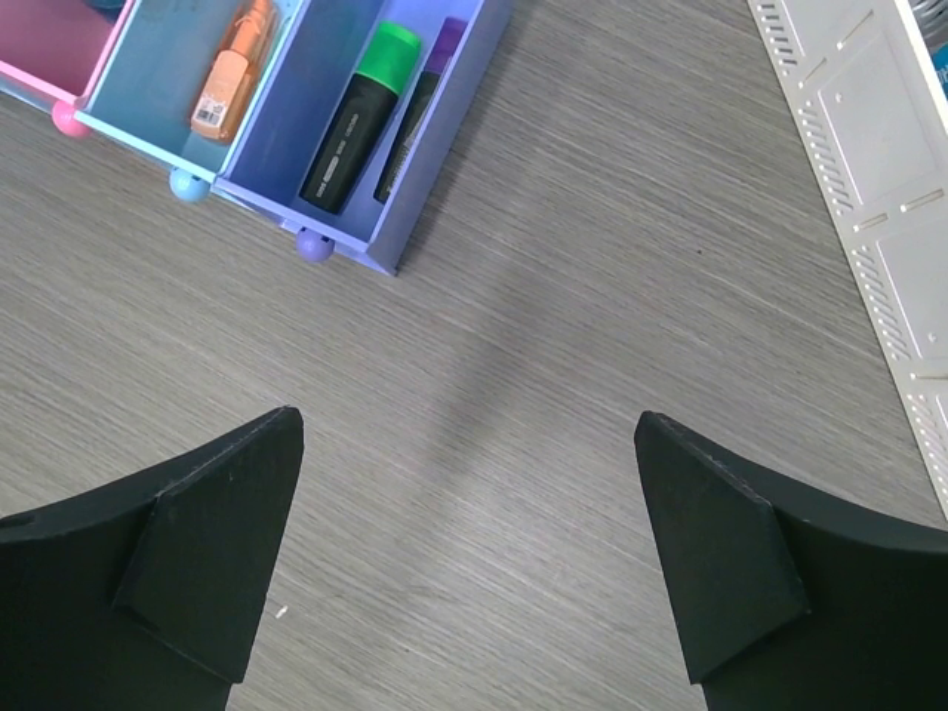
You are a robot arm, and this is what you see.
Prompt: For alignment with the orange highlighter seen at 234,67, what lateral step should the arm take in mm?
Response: 129 mm to the left.

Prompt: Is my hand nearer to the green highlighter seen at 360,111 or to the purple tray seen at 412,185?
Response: The purple tray.

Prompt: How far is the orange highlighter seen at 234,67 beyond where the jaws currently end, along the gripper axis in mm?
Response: 236 mm.

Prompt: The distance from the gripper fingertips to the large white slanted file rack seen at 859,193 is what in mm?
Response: 252 mm.

